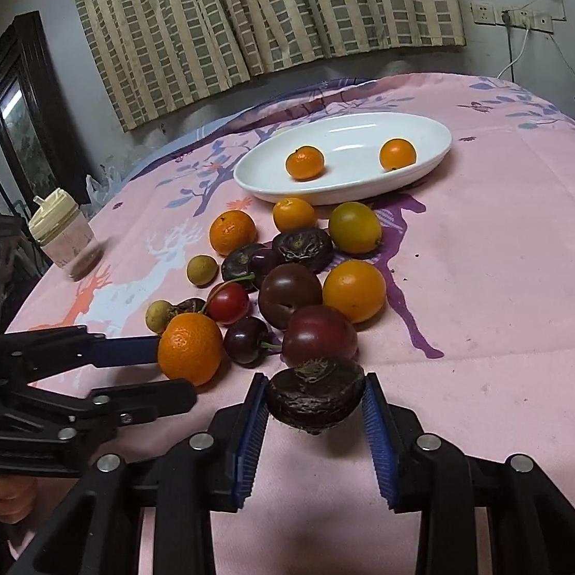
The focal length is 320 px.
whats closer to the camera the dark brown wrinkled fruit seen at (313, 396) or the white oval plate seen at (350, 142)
The dark brown wrinkled fruit is closest.
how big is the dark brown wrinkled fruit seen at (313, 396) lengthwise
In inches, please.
Looks like 1.4 in.
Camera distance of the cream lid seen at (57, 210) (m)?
I'd estimate 0.306 m.
